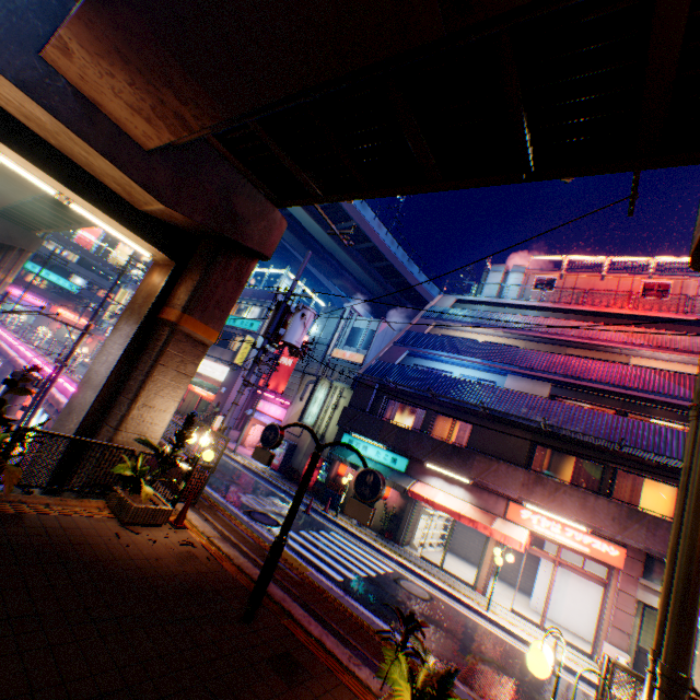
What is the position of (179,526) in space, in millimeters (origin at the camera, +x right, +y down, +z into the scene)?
(-4096, 4254, 8430)

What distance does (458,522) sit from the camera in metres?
21.5

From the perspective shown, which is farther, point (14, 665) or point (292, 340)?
point (292, 340)

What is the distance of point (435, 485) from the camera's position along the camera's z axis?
1708 cm

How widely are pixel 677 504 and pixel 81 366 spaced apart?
46.7m

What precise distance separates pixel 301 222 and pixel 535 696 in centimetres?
3856

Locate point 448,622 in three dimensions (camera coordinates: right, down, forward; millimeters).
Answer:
(3082, 8497, 10898)

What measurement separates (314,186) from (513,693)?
13.4 meters

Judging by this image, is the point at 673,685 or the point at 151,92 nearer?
the point at 673,685

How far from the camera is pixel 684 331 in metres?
19.7

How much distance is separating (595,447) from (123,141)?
1855 centimetres

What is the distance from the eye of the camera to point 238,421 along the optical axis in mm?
28781

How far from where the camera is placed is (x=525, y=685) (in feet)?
29.5

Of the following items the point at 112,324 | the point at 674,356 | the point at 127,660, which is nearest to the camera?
the point at 127,660

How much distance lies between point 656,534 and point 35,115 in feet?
66.7

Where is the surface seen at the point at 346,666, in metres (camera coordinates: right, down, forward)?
(-0.07, 5.40, 5.96)

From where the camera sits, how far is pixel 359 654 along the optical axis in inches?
258

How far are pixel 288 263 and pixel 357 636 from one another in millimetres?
54737

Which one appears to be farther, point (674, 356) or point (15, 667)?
point (674, 356)

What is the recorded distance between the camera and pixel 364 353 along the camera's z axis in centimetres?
2495

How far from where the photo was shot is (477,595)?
47.1ft

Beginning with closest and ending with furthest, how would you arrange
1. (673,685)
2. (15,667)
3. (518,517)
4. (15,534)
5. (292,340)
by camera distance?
1. (673,685)
2. (15,667)
3. (15,534)
4. (292,340)
5. (518,517)

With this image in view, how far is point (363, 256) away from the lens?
43.1 m
